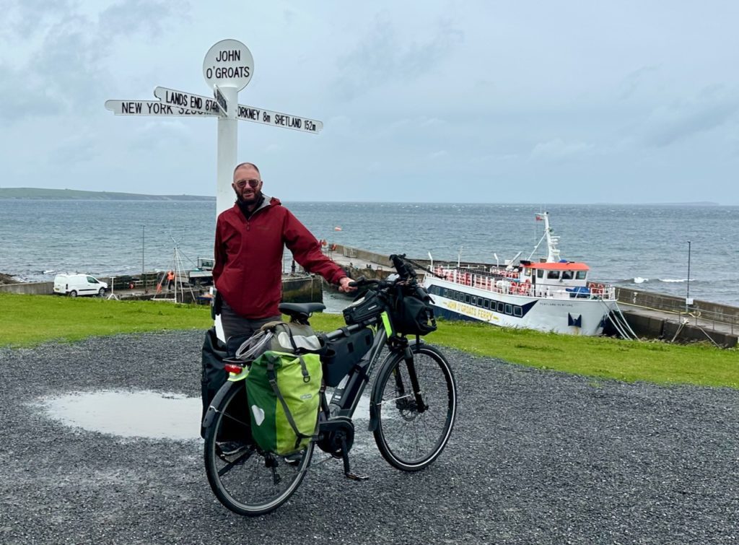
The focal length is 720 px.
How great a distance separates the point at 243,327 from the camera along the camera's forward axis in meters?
4.92

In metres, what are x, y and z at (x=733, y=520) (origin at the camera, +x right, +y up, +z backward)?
(2.18, -1.49, -4.32)

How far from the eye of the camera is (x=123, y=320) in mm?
13609

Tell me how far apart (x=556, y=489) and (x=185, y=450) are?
2.65 meters

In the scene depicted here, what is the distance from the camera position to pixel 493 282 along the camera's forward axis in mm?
31547

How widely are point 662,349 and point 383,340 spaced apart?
9.96m

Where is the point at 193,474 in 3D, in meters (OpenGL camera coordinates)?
(-1.17, -1.34, -4.79)

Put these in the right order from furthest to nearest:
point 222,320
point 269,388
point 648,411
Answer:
point 648,411 → point 222,320 → point 269,388

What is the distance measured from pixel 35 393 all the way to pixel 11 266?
187 ft

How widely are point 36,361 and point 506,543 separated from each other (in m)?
6.58

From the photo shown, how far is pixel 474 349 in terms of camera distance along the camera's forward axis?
10500 millimetres

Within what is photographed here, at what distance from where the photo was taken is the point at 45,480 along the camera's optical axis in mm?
4605

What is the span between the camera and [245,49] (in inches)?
270

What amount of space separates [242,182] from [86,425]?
2.68 m

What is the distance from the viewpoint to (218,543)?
3.81m

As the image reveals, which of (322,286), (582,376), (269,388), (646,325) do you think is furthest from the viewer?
(322,286)

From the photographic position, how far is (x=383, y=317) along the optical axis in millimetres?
4688

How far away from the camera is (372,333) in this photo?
469 centimetres

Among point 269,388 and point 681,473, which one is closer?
point 269,388

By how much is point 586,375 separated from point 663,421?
207 cm

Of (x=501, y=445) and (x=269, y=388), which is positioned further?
(x=501, y=445)

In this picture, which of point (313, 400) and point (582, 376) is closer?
point (313, 400)

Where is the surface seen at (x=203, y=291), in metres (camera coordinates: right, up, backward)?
(-9.14, -1.03, -39.62)
